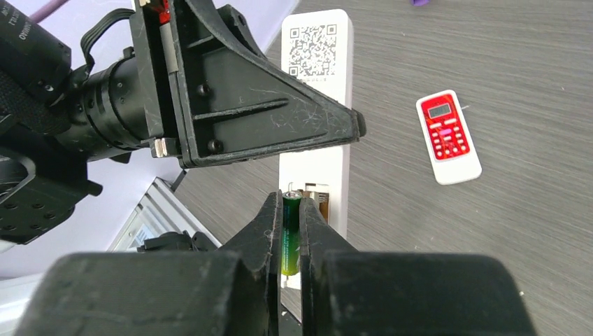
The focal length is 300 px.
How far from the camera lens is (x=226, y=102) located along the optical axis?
0.526 feet

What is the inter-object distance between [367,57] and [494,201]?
0.31m

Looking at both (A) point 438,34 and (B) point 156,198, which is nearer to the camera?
(A) point 438,34

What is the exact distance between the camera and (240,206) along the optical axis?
0.55 meters

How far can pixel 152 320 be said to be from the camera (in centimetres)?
3.0

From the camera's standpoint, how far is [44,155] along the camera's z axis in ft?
0.64

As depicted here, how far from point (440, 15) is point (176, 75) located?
49.3 centimetres

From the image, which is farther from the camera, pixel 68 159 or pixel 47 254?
pixel 47 254

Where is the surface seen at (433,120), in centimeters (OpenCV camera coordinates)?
(18.8, -6.7, 41.8)

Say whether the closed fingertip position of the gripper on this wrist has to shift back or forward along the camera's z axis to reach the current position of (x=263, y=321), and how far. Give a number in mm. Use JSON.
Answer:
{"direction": "back", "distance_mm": 91}

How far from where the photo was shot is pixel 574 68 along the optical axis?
37.1cm

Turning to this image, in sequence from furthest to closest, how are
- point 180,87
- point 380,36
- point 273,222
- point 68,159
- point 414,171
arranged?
point 380,36
point 414,171
point 68,159
point 180,87
point 273,222

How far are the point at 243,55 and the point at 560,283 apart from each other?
0.38 m

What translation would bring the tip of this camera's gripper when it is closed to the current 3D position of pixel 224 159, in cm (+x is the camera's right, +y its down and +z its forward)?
(-3.4, -2.2, 0.3)

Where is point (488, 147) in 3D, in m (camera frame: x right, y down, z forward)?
(0.245, -0.028, 0.387)

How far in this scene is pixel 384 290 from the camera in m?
0.03

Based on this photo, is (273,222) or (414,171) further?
(414,171)

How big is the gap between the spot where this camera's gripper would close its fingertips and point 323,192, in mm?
19

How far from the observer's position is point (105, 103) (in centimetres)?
17.7

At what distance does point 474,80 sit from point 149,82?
43.3 cm

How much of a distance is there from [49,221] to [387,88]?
0.46 m

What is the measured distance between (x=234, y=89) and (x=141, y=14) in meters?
0.06

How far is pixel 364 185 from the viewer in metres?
0.45

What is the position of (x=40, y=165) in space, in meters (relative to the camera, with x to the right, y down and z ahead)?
(-0.166, -0.002, 0.192)

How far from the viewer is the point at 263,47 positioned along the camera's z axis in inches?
28.71

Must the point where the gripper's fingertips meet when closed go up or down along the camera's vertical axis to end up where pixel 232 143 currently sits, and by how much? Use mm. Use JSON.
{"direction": "up", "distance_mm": 31}

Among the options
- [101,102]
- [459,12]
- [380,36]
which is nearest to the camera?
[101,102]
